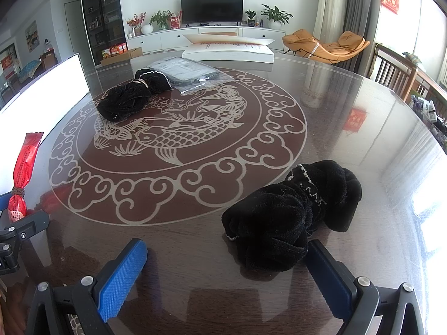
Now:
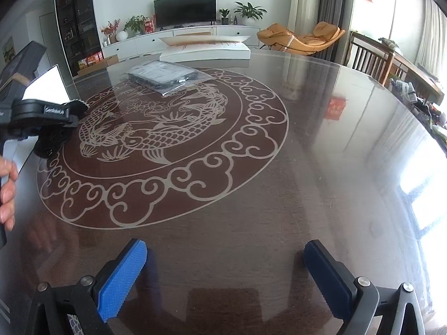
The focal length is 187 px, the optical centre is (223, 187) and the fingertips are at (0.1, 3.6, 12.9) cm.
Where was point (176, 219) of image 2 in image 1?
[181, 222]
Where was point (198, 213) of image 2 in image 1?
[204, 219]
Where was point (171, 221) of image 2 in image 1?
[176, 224]
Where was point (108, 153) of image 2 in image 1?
[121, 147]
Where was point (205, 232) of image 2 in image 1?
[209, 240]
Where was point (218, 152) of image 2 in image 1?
[232, 157]
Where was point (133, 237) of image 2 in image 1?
[135, 236]
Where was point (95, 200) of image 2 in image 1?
[102, 194]
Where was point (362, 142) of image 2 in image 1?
[378, 158]
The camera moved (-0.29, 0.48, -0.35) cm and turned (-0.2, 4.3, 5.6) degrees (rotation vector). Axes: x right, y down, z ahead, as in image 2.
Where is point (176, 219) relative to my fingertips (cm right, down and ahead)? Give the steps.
Match in image 1: (181, 222)
Lens distortion: small
With the camera's turn undone = (181, 222) rotated by (0.2, -4.3, -5.6) degrees = (170, 227)
Disparity in y = 227 − 219 = 8 px, too small to triangulate
Depth ≈ 12.8 cm
Right of the camera ≈ -3.4 cm
Down from the camera ≈ 2.3 cm
From the fingertips = (right, down, depth) − fingertips = (-3.4, 2.3, 12.8) − (0.1, 3.6, 12.9) = (-3.5, -1.3, -0.1) cm
Would closing now pinch that exact spot? maybe
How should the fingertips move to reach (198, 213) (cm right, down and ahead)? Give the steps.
Match in image 1: (204, 219)
Lens distortion: small
With the camera's turn undone = (204, 219) rotated by (0.2, -4.3, -5.6) degrees = (193, 221)
Disparity in y = 221 − 213 = 8 px, too small to triangulate
Depth ≈ 13.1 cm
Right of the camera = (x − centre x) × depth ÷ focal length = (198 − 223) × 13.1 ÷ 187 = -1.8 cm
Down from the camera = (y − centre y) × depth ÷ focal length = (213 − 187) × 13.1 ÷ 187 = 1.8 cm
From the fingertips = (right, down, depth) − fingertips = (-1.8, 1.8, 13.1) − (0.1, 3.6, 12.9) = (-1.9, -1.8, 0.2) cm
Would closing now pinch that exact spot? maybe
